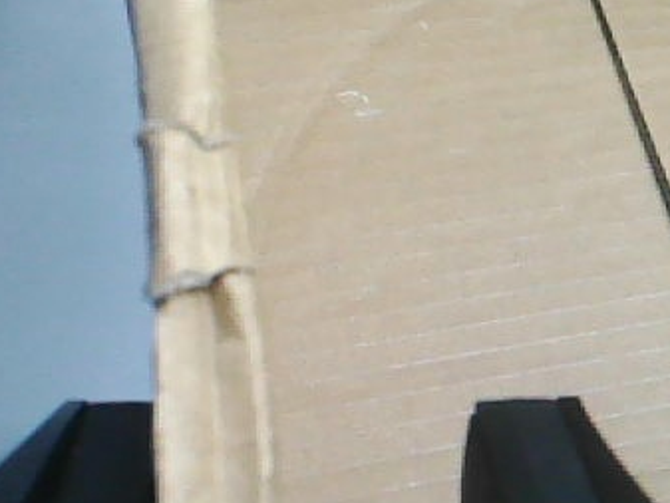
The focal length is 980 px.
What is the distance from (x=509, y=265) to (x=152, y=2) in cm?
20.8

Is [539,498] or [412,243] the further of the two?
[412,243]

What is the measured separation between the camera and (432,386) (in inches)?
11.21

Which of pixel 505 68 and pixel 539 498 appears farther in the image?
pixel 505 68

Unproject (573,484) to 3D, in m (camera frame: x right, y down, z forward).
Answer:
(0.021, 0.020, 0.088)

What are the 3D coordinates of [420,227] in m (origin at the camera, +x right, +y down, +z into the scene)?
(0.026, -0.007, 0.304)

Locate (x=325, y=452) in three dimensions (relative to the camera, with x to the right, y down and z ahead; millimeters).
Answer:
(-3, 56, 279)

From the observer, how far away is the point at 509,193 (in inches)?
12.24

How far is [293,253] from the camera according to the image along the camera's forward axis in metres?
0.299

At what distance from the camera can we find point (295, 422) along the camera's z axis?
282mm

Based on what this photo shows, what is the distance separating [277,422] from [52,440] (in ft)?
0.617

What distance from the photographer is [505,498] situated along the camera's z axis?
87 millimetres

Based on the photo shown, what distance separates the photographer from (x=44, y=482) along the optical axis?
88 mm

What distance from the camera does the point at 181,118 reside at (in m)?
0.103

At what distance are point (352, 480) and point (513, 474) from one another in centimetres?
19.3

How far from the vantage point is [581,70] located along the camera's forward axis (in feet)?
1.093

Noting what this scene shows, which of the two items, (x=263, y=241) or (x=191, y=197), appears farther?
(x=263, y=241)

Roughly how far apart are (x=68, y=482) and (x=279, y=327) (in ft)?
0.666

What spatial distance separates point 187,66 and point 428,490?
19.7cm

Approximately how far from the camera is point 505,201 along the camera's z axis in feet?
1.016

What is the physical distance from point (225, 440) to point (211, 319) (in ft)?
0.039
